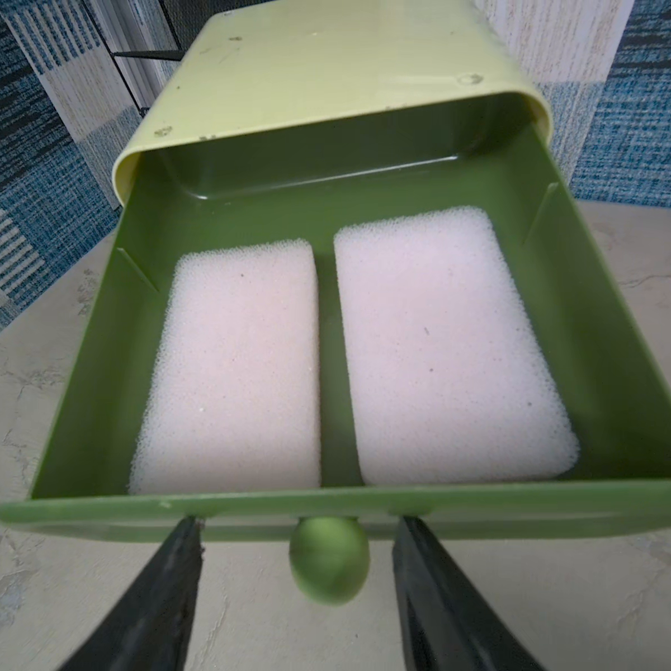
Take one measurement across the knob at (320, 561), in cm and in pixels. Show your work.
Actual size ≈ 2.2 cm
Edge pixels: (289, 561), (369, 561)
Size in the image = 369 − 289 = 80 px
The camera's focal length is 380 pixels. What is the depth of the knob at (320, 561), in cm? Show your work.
Distance = focal length × actual size / size in the image = 380 × 2.2 / 80 = 10.5 cm
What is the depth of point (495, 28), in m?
0.405
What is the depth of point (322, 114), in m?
0.161
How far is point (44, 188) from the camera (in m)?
0.554
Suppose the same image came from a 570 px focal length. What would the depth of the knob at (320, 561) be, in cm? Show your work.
Distance = focal length × actual size / size in the image = 570 × 2.2 / 80 = 15.7 cm
